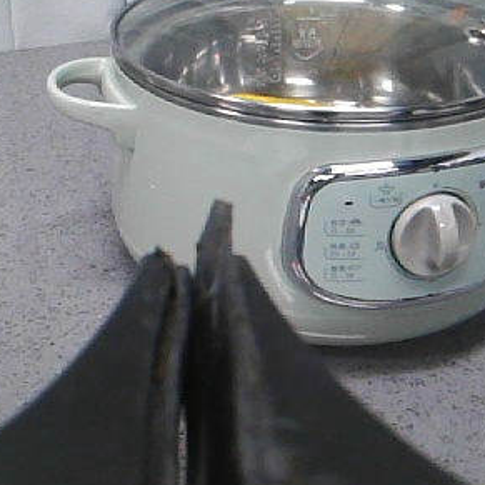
For a 30 mm opening, is the knob seen at column 432, row 234 narrow enough?
Answer: no
